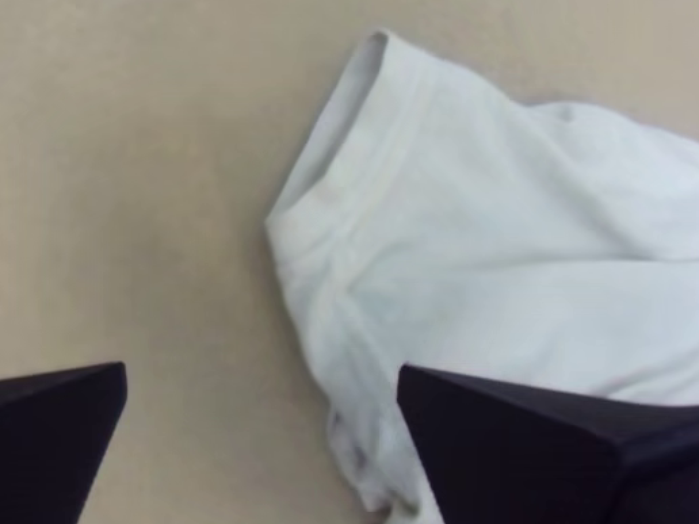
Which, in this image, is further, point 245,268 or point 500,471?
point 245,268

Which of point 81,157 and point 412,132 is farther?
point 412,132

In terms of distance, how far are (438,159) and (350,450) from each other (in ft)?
0.435

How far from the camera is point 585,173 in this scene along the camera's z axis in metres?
0.223

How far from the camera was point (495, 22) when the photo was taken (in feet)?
0.703

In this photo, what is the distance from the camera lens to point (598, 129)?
226 millimetres

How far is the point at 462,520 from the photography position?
82mm

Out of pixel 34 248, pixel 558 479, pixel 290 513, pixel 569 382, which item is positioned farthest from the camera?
pixel 569 382

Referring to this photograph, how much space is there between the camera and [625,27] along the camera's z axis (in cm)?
23.9

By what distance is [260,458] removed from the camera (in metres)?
0.184

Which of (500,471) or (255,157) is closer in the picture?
(500,471)

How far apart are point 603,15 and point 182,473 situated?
34.4 centimetres

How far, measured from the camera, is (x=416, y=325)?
0.655ft

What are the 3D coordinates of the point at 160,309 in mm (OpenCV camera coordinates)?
(-75, 19, 176)

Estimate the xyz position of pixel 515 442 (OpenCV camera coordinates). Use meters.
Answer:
(0.028, 0.029, 0.070)

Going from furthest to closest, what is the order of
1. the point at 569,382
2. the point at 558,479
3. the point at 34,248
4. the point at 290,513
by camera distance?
the point at 569,382 → the point at 290,513 → the point at 34,248 → the point at 558,479

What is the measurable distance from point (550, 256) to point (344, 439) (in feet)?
0.425

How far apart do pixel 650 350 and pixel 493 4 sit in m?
0.211

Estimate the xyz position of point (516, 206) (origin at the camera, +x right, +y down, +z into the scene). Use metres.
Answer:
(0.080, -0.026, 0.212)

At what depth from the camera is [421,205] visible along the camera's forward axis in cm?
20.1

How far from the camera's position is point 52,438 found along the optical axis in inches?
2.58

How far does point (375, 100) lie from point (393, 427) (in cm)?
14.1

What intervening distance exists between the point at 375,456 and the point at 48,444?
0.151 metres
